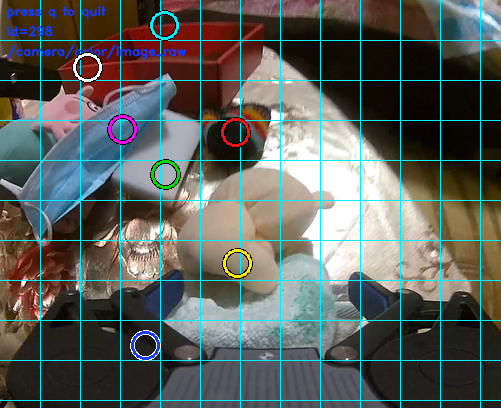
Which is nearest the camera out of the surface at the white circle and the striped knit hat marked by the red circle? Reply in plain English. In the depth comparison of the surface at the white circle and the striped knit hat marked by the red circle, the closer one is the striped knit hat marked by the red circle.
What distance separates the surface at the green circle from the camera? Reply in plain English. The surface at the green circle is at a depth of 21.6 centimeters.
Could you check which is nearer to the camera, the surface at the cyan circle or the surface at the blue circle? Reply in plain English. Out of the surface at the cyan circle and the surface at the blue circle, closest to the camera is the surface at the blue circle.
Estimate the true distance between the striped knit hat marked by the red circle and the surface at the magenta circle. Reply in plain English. Measured in 3D, the distance from the striped knit hat marked by the red circle to the surface at the magenta circle is 9.9 centimeters.
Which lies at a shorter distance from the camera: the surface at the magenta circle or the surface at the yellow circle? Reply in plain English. Comparing the surface at the magenta circle with the surface at the yellow circle, the nearer to the camera is the surface at the yellow circle.
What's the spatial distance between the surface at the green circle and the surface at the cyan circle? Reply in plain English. The 3D distance between the surface at the green circle and the surface at the cyan circle comes to 35.5 centimeters.
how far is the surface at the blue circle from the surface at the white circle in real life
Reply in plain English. A straight line from the surface at the white circle to the surface at the blue circle would be 37.4 centimeters long.
